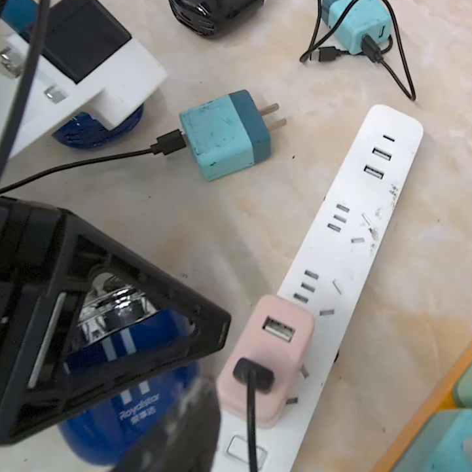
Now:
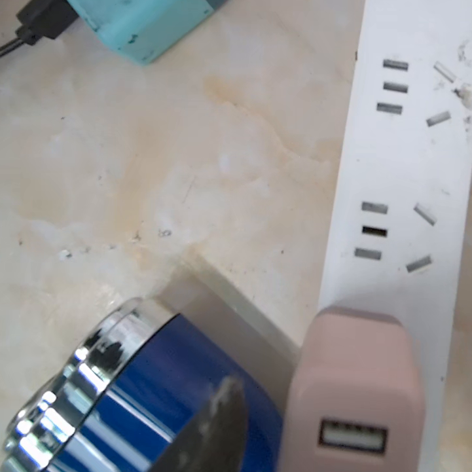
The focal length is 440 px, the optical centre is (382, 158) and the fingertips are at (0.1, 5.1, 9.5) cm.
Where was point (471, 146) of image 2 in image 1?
[371, 259]
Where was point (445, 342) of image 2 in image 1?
[330, 360]
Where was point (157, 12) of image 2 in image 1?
[230, 154]
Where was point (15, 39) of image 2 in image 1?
[147, 149]
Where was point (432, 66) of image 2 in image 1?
[361, 214]
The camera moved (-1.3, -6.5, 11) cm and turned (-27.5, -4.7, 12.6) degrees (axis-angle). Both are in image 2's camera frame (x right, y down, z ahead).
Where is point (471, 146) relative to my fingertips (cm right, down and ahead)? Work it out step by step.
In image 1: (371, 259)
Lens distortion: small, but non-square pixels can throw off triangulation
Estimated depth ≈ 13.4 cm
Right of the camera = (x - centre x) * depth / focal length = (471 - 382) * 13.4 / 440 = 2.7 cm
Down from the camera = (y - centre y) * depth / focal length = (146 - 158) * 13.4 / 440 = -0.4 cm
From the fingertips = (right, down, depth) - fingertips = (2.7, -0.4, 13.4) - (0.1, 5.1, 9.5) = (2.6, -5.5, 3.9) cm
Would closing now pinch that exact spot? no
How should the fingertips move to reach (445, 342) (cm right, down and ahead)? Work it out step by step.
In image 1: (330, 360)
Lens distortion: small
Corrected for the turn = (330, 360) rotated by (27.5, 4.7, -12.6) degrees = (389, 139)
Shift in y = 139 - 342 = -203 px
Pixels from centre = 139 - 158 = -19 px
Depth = (focal length * move down - pixels from centre * move ahead) / shift = (440 * (-6.5) - (-19) * 11) / (-203) = (-2860 - (-209)) / (-203) = -2651 / (-203) = 13.1 cm
Right of the camera ≈ 1.9 cm
Down from the camera ≈ 5.1 cm
From the fingertips = (right, down, depth) - fingertips = (1.9, 5.1, 13.1) - (0.1, 5.1, 9.5) = (1.8, 0.0, 3.6) cm
Would closing now pinch that exact spot? no
